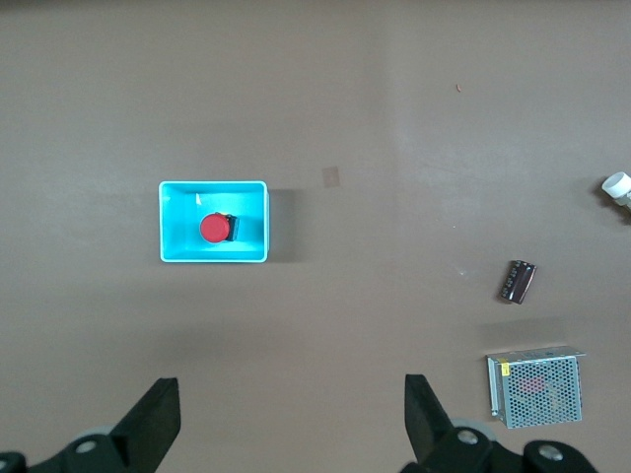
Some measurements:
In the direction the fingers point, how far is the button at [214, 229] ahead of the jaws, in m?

About 0.343 m.

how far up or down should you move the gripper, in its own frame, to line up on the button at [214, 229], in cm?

Up 4.8 cm.

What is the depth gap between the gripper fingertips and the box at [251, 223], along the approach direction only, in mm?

About 422 mm.

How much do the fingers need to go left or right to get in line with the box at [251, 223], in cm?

Left 9.2 cm.

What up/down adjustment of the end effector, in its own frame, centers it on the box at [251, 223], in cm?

Up 5.2 cm.

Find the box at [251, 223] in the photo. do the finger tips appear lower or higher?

Lower.

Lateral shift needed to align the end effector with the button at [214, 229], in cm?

Left 12.7 cm.

